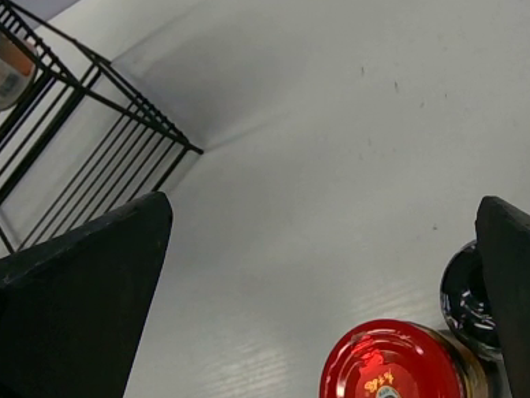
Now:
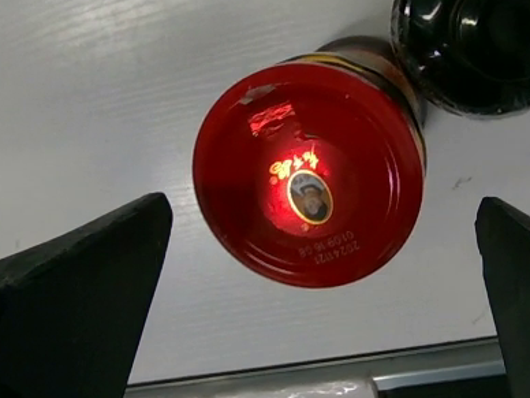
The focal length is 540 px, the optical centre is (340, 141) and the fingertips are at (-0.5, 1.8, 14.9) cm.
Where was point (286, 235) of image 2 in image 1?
out of view
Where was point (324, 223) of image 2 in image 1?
out of view
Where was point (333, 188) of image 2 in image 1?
[404, 397]
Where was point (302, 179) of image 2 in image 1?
[384, 392]
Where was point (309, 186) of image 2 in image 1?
[388, 397]
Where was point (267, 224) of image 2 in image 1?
out of view
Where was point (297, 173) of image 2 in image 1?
[381, 388]
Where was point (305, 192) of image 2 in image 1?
out of view
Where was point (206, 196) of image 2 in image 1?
out of view
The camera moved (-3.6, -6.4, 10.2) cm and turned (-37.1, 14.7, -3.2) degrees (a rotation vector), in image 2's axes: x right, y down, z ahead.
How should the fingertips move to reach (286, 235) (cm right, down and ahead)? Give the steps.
In image 1: out of view, so can't triangulate
Estimated depth ≈ 15.2 cm
Right of the camera = (x − centre x) × depth ÷ focal length = (286 − 340) × 15.2 ÷ 540 = -1.5 cm
Down from the camera = (y − centre y) × depth ÷ focal length = (235 − 141) × 15.2 ÷ 540 = 2.6 cm
Offset = (right, down, depth) − fingertips = (-1.5, 2.6, 15.2) − (-0.5, 1.8, 14.9) = (-1.0, 0.8, 0.3) cm
Would the fingertips close on that exact spot? yes
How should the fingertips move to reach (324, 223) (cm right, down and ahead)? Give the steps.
In image 1: out of view, so can't triangulate
Estimated depth ≈ 14.8 cm
Right of the camera = (x − centre x) × depth ÷ focal length = (324 − 340) × 14.8 ÷ 540 = -0.4 cm
Down from the camera = (y − centre y) × depth ÷ focal length = (223 − 141) × 14.8 ÷ 540 = 2.2 cm
Offset = (right, down, depth) − fingertips = (-0.4, 2.2, 14.8) − (-0.5, 1.8, 14.9) = (0.1, 0.4, -0.1) cm
Would the fingertips close on that exact spot? yes
